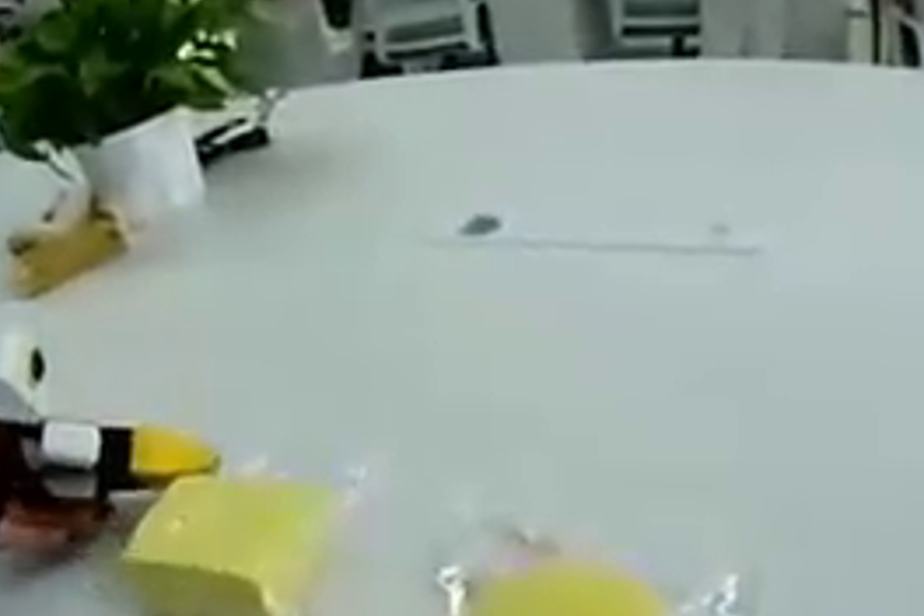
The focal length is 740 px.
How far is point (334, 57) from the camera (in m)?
4.72
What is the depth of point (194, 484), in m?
0.39
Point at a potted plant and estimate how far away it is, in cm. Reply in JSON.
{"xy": [110, 89], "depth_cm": 74.2}
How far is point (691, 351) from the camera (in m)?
0.44
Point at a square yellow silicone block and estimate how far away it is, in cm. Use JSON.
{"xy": [229, 558], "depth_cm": 33.6}
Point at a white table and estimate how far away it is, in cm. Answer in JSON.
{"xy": [852, 351], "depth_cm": 39.4}
